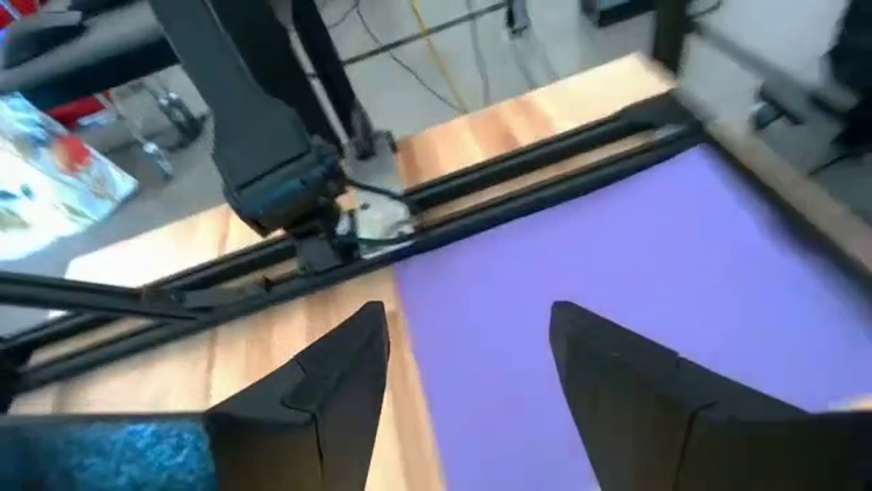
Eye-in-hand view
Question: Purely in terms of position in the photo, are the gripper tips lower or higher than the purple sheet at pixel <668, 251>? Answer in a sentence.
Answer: In the photo, the gripper tips appear lower than the purple sheet at pixel <668, 251>.

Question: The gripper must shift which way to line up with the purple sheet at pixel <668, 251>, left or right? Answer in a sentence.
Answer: To bring the tool in line with the purple sheet at pixel <668, 251>, nudge it right.

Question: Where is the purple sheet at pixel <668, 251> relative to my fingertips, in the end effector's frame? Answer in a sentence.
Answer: In gripper coordinates, the offset from the fingertips to the purple sheet at pixel <668, 251> is 7.3 in right, 3.1 in down and 9.9 in forward.

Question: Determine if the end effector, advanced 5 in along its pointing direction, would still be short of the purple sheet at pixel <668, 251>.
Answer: yes

